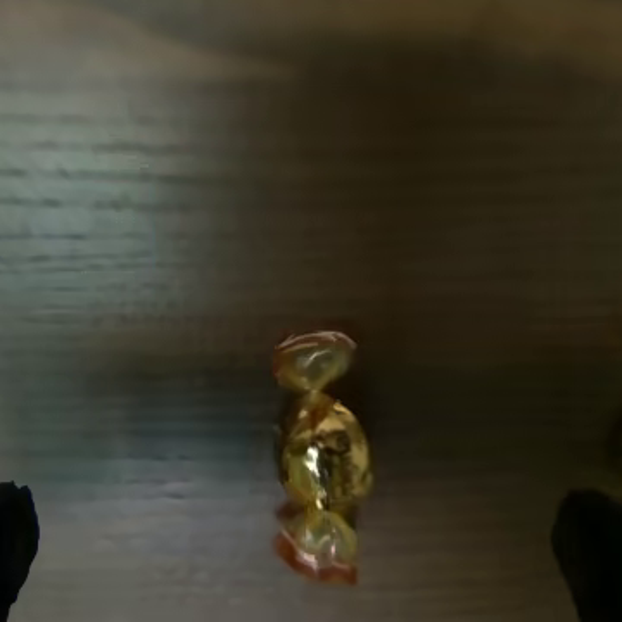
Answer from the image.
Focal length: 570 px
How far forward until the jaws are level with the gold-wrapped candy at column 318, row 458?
Estimated 1.5 cm.
